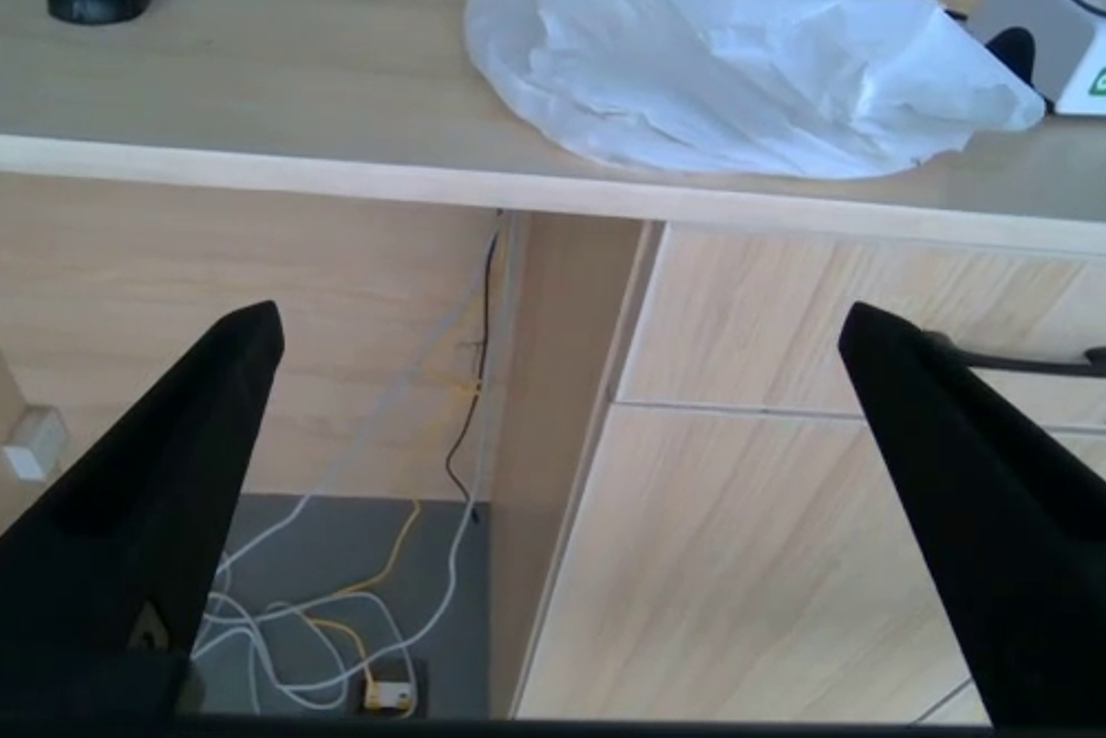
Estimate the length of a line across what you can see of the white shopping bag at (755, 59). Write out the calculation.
Physical size ≈ 26.1 cm
Edge pixels: (464, 42), (1012, 74)
Size in the image = sqrt((1012 - 464)^2 + (74 - 42)^2) = 549 px
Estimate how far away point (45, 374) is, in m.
1.020
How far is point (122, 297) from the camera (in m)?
0.922
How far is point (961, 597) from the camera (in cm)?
9.6
